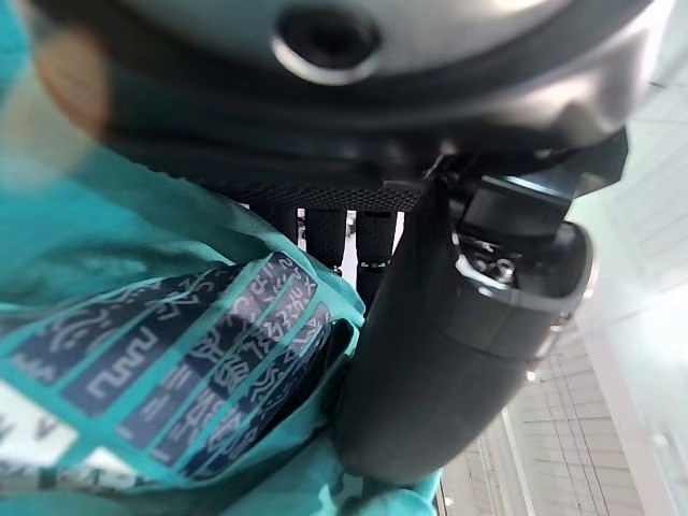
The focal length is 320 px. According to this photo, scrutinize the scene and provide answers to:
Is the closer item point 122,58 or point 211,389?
point 122,58

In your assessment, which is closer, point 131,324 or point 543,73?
point 543,73

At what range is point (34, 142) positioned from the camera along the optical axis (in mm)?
77

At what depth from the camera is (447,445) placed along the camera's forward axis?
75 millimetres

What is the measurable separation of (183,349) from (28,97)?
71 millimetres

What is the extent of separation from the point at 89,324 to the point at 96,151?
0.146 feet

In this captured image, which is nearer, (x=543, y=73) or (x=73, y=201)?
(x=543, y=73)

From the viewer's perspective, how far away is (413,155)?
0.058 meters

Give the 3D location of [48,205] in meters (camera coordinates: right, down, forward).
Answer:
(-0.073, -0.015, 0.076)

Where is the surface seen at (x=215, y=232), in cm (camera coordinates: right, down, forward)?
(-3.6, -0.9, 8.2)

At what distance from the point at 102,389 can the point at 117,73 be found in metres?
0.056

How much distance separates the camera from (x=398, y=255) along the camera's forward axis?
2.61 inches

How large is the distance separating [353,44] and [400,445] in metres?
0.078

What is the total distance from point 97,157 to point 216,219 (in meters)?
0.032

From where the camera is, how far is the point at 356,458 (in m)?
0.080

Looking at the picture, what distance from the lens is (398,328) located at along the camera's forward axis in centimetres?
6.6

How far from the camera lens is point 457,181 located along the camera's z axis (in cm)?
6.2

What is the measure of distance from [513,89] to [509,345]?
41 mm

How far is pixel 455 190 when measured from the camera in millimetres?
62

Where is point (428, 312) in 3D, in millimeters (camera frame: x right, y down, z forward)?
(13, 8, 60)

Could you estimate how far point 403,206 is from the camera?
9.2 cm
